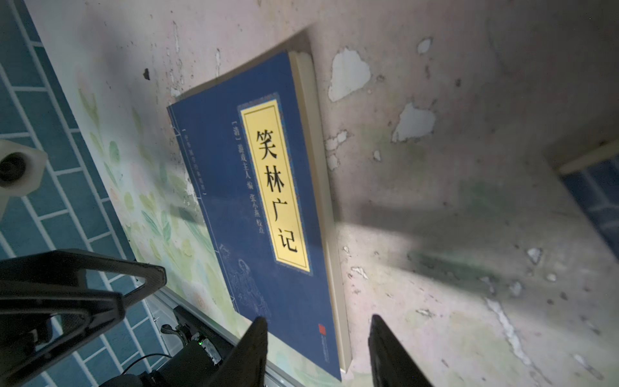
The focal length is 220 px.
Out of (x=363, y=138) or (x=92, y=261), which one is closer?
(x=363, y=138)

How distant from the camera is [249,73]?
0.350 feet

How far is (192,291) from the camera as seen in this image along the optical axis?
1.005 ft

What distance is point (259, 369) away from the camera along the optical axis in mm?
86

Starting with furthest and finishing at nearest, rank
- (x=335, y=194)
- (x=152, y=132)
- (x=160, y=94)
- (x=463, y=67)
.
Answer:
(x=152, y=132) → (x=160, y=94) → (x=335, y=194) → (x=463, y=67)

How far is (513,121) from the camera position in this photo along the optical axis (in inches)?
2.80

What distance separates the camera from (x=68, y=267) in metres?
0.149

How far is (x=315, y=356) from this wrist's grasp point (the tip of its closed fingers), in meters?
0.085

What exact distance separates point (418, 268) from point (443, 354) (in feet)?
0.160

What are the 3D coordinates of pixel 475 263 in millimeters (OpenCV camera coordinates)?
(67, 24, 91)

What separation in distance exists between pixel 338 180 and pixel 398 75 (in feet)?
0.165

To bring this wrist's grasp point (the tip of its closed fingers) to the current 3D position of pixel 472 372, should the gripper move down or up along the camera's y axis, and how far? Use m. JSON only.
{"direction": "down", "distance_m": 0.029}

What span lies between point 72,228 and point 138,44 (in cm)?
41.5

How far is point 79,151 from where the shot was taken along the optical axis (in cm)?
40.2

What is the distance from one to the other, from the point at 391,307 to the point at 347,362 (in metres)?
0.059

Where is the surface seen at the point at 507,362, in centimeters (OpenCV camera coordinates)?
(8.7, 6.7, 9.8)

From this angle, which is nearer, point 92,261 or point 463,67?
point 463,67

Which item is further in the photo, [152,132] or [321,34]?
[152,132]

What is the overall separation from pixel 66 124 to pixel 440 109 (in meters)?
0.580

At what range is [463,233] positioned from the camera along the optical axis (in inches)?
3.55

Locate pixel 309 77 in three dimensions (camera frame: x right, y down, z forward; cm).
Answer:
(-0.2, -5.3, 9.9)

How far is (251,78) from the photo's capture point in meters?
0.107

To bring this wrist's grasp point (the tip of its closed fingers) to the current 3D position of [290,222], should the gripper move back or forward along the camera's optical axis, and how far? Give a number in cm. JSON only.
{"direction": "forward", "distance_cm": 3.2}

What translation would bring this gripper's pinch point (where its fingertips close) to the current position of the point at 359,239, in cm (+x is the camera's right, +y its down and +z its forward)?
(2.6, -3.2, 2.4)

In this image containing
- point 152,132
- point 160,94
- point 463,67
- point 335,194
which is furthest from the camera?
point 152,132

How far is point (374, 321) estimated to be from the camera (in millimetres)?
84

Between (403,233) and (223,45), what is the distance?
5.50 inches
